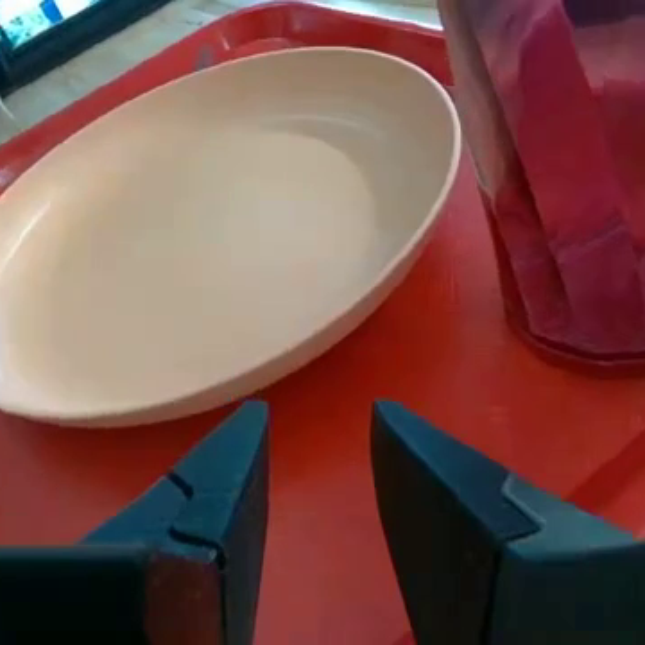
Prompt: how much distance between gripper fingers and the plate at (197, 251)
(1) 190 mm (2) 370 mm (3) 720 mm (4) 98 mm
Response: 1

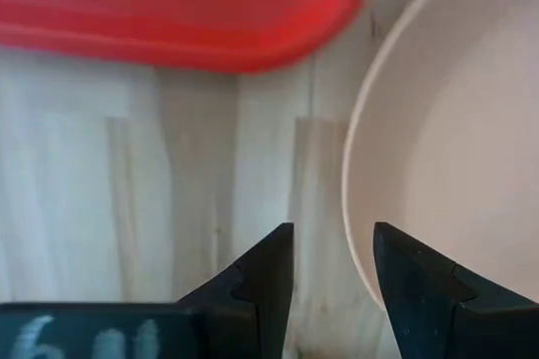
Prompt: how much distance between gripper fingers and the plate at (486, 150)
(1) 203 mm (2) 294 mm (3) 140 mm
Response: 3

